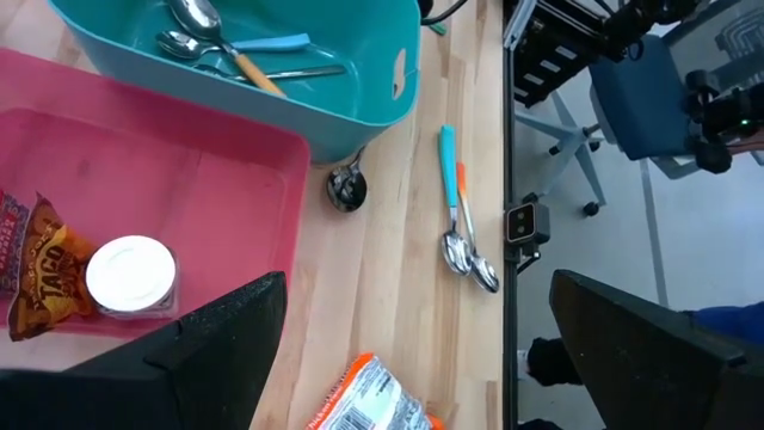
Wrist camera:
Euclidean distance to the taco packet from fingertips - 21.9 cm.
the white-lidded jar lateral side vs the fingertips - Left.
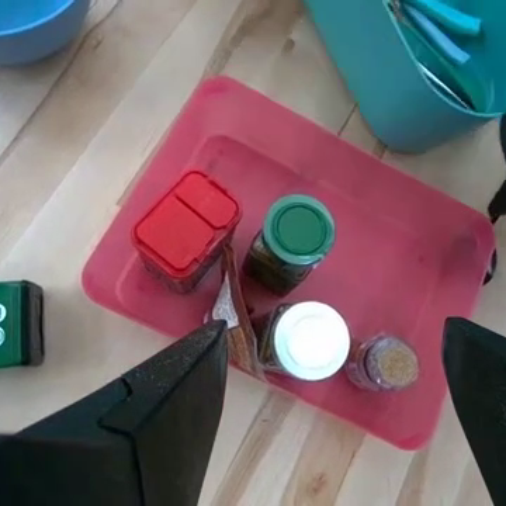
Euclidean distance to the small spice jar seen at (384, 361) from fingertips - 22.2 cm.
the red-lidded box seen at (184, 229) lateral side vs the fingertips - Left.
